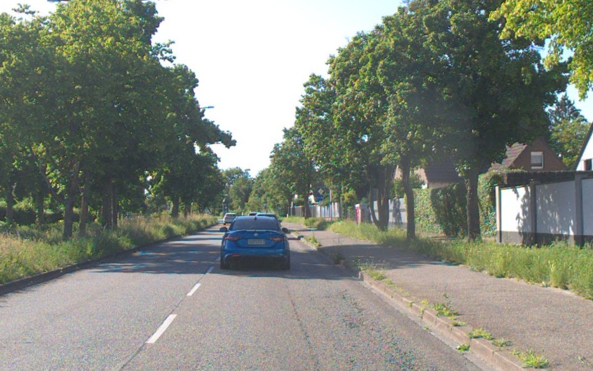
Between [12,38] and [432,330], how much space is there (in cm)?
2205

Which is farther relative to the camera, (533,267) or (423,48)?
(423,48)

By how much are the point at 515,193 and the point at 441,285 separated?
49.2 ft

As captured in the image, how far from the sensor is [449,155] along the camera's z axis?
2604 cm

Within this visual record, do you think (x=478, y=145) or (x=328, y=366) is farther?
(x=478, y=145)

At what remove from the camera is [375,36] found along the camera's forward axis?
28.6 m

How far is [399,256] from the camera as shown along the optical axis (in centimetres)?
2826

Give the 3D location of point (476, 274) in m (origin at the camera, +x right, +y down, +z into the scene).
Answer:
(3.99, 1.88, 19.68)

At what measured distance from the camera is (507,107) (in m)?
23.9

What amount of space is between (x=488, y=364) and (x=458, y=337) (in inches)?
63.2

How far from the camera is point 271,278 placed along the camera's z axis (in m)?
21.3

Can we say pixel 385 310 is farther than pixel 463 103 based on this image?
No

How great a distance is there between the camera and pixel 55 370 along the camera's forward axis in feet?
29.3

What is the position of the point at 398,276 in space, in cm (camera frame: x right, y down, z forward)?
(230, 196, 2006)

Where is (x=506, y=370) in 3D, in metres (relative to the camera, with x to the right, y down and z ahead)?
(2.12, 1.78, 8.95)

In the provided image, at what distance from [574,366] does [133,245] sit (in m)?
30.2

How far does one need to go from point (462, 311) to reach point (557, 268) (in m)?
3.16

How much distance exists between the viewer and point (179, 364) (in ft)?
30.4

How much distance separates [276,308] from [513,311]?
4186 millimetres

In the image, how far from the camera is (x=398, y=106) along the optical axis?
25.9 m

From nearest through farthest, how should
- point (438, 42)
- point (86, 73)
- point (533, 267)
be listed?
point (533, 267)
point (438, 42)
point (86, 73)

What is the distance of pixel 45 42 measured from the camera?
33029 mm

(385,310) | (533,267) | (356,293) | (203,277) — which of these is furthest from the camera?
(203,277)
